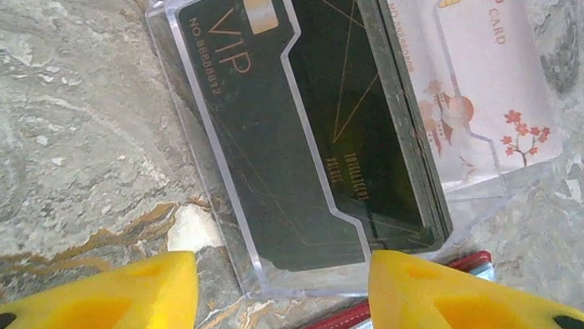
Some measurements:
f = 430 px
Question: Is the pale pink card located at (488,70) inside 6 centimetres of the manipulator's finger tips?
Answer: no

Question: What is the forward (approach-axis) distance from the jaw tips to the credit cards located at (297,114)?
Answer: About 0.047 metres.

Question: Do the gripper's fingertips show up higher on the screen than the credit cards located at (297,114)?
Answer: No.

